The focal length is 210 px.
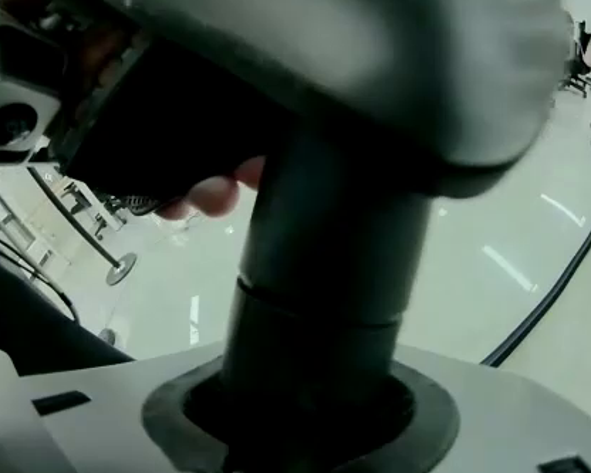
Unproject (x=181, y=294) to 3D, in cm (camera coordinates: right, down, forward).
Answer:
(-55.7, 28.7, 96.8)

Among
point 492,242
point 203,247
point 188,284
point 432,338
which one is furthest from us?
point 203,247

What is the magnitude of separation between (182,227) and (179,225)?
0.086 m

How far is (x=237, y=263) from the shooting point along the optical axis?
1.001 metres

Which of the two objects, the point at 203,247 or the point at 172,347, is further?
the point at 203,247

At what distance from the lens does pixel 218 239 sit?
1.199m

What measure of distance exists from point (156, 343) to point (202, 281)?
0.347m

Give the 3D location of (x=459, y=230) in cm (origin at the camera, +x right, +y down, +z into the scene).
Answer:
(64.8, -1.9, 73.0)

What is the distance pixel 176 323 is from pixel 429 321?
971mm

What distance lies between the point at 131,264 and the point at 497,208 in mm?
2152

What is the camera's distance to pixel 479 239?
2.198ft

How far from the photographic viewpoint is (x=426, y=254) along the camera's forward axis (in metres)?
0.713

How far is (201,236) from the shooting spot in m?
1.282

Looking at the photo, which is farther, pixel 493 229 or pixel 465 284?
pixel 493 229

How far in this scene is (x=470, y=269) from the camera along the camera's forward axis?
0.611 metres

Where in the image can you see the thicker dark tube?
(316,294)

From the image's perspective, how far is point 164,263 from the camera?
1207 millimetres

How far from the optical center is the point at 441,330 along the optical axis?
0.523 metres
